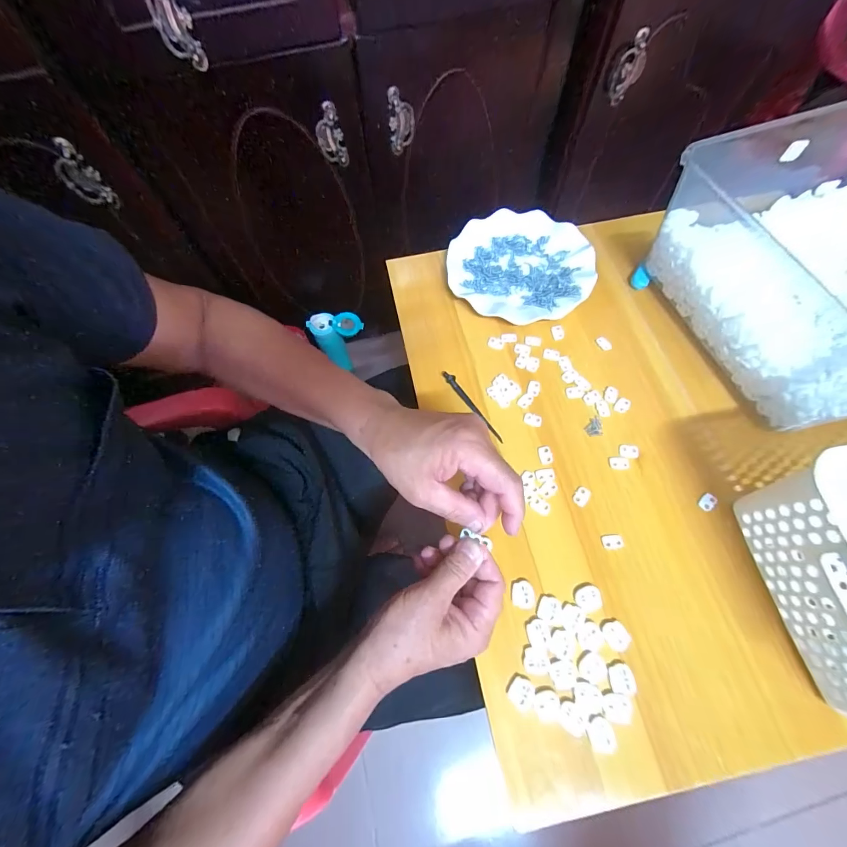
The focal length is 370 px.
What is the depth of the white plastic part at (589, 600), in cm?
33.3
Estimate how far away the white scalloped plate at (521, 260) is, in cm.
47.7
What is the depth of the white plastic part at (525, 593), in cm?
33.8
